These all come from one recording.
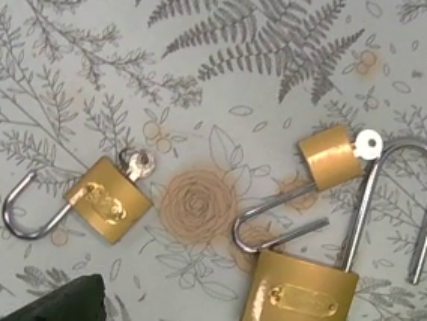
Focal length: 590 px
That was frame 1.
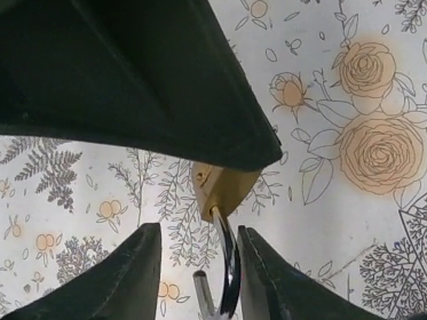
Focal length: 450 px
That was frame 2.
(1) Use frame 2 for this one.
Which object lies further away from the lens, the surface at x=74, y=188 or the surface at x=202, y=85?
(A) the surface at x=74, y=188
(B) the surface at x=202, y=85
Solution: (A)
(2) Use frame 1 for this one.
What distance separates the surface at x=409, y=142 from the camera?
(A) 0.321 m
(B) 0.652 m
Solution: (A)
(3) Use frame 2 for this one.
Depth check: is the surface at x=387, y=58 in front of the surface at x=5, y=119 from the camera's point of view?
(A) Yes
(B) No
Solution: (B)
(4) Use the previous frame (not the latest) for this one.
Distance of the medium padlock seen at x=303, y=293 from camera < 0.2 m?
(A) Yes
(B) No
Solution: (B)
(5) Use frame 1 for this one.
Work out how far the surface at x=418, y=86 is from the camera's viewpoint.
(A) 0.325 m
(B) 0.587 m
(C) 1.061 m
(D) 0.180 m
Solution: (A)
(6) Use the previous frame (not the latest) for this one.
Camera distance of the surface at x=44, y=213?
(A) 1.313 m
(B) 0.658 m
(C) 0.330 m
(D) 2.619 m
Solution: (C)
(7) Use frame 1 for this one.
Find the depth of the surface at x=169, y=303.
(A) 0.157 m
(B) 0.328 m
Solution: (B)
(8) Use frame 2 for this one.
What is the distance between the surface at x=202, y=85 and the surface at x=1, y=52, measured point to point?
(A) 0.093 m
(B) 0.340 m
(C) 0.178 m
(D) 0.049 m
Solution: (D)
